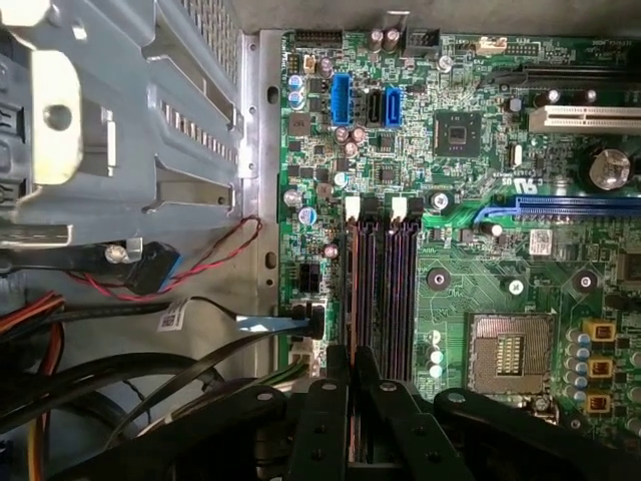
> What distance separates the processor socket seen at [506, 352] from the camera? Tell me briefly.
From where the picture was taken, the processor socket seen at [506, 352] is about 20.1cm away.
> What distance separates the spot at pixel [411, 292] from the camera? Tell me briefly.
From where the picture was taken, the spot at pixel [411, 292] is about 19.3cm away.
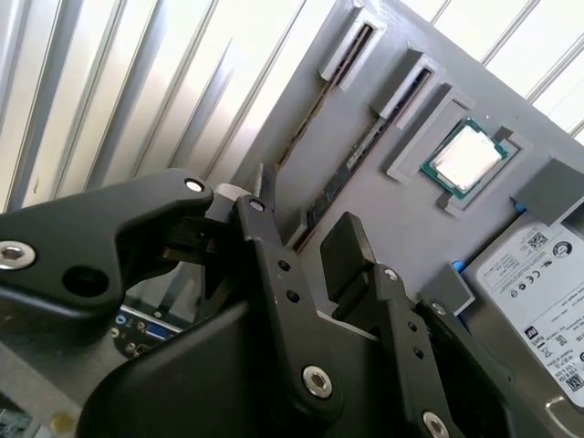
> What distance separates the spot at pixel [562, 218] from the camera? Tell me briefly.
From where the picture was taken, the spot at pixel [562, 218] is about 19.9cm away.
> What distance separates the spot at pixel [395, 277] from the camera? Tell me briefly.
From where the picture was taken, the spot at pixel [395, 277] is about 12.7cm away.
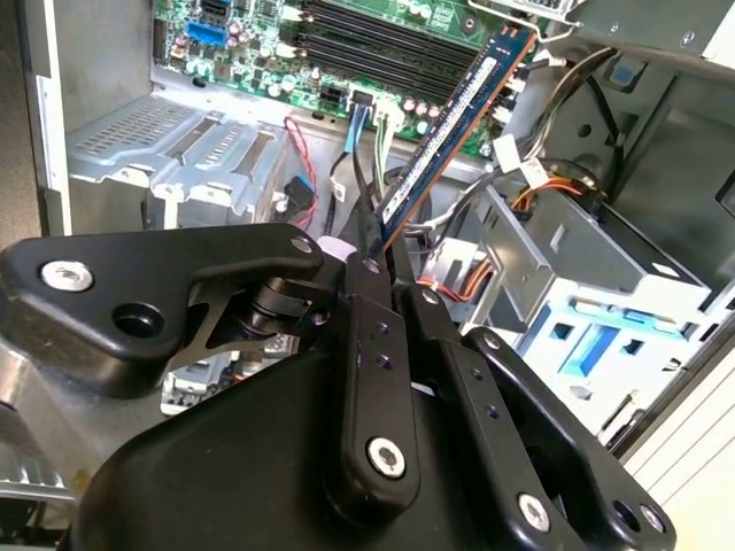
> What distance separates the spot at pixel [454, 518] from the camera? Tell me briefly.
From where the picture was taken, the spot at pixel [454, 518] is about 6.9cm away.
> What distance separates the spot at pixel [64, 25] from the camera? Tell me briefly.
From where the picture was taken, the spot at pixel [64, 25] is about 19.9cm away.
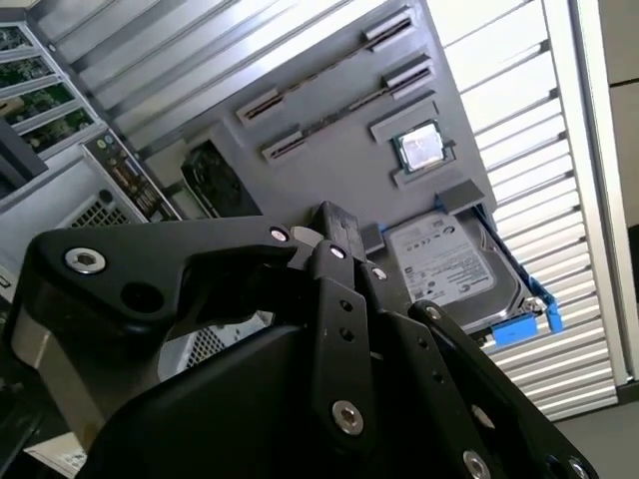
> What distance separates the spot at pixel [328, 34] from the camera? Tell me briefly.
From where the picture was taken, the spot at pixel [328, 34] is about 29.5cm away.
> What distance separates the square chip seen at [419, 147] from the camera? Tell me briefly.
From where the picture was taken, the square chip seen at [419, 147] is about 32.4cm away.
